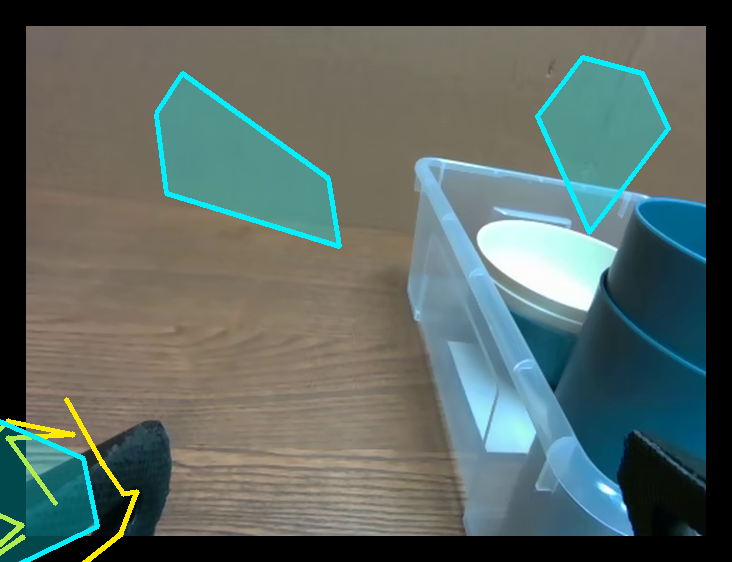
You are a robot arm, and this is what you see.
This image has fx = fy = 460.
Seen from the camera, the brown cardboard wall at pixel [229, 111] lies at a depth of 53.7 centimeters.
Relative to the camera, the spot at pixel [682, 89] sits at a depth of 55.5 centimeters.
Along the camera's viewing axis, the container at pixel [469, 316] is 28.7 centimeters out.
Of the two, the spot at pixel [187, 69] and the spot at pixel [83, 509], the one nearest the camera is the spot at pixel [83, 509].
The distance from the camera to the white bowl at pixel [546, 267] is 38.1 centimeters.
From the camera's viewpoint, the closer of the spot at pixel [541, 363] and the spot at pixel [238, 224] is the spot at pixel [541, 363].
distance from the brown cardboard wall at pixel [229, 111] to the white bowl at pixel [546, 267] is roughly 39.1 centimeters
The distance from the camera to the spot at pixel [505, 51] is 52.1 centimeters.
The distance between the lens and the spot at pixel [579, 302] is 32.3 centimeters.
